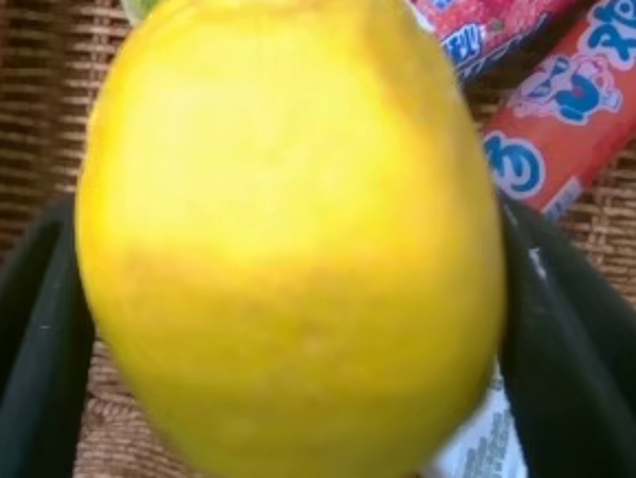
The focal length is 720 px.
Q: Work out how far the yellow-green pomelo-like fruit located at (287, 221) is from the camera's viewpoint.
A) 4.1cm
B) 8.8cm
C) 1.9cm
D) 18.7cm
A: B)
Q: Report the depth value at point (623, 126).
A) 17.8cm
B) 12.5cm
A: A)
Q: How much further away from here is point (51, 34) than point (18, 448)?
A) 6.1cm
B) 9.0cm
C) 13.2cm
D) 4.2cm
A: C)
